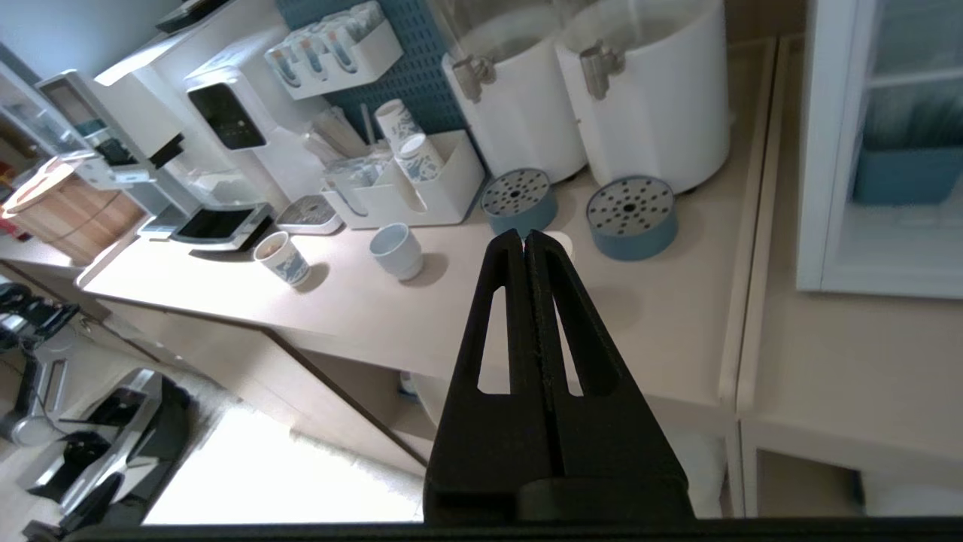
Next, the distance between the blue bin at pixel x=907, y=175 and the cup at pixel x=393, y=247. (Unit: inches) Number only. 26.8
For my lab report, what is the width of the cup at pixel x=393, y=247? (Unit: inches) Number only. 2.8
